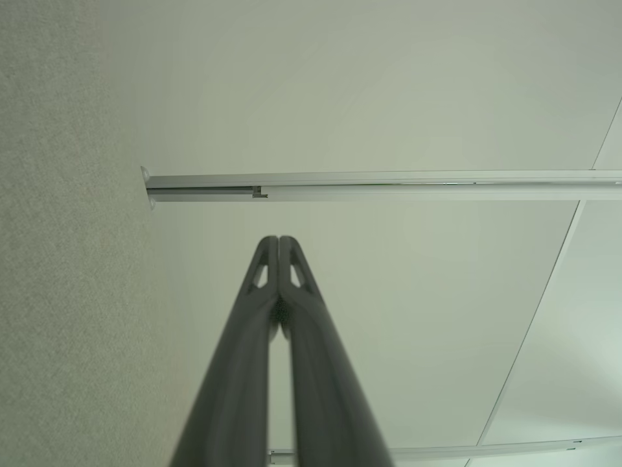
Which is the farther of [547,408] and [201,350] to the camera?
[547,408]

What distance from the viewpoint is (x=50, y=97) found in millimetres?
207

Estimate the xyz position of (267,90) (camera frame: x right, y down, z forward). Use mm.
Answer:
(-87, -287, 620)

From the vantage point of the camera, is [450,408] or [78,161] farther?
[450,408]

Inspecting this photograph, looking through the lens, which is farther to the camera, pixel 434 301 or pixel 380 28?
pixel 434 301

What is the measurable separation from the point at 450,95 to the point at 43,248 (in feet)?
2.353

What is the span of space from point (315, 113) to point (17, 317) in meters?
0.594

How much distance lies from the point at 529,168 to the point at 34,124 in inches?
34.59

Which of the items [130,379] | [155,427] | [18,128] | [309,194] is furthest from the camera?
[309,194]

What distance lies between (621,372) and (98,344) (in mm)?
1482

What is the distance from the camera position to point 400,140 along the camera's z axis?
27.36 inches

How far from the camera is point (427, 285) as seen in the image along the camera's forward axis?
86.8cm

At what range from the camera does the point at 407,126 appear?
2.238 feet

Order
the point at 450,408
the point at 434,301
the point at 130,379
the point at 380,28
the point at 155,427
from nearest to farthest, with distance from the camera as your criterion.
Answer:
1. the point at 130,379
2. the point at 155,427
3. the point at 380,28
4. the point at 434,301
5. the point at 450,408

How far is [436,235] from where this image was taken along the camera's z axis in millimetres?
800

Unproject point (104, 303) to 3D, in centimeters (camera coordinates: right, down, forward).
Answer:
(-18.3, 6.2, 26.9)

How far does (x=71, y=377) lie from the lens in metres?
0.223

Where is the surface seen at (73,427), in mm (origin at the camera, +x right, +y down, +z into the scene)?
(-178, 147, 224)

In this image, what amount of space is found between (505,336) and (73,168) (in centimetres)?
109.4

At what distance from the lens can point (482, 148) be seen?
717 mm

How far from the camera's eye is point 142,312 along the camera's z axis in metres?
0.351

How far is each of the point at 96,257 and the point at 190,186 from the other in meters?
0.470

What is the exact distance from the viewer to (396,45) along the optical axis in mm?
605
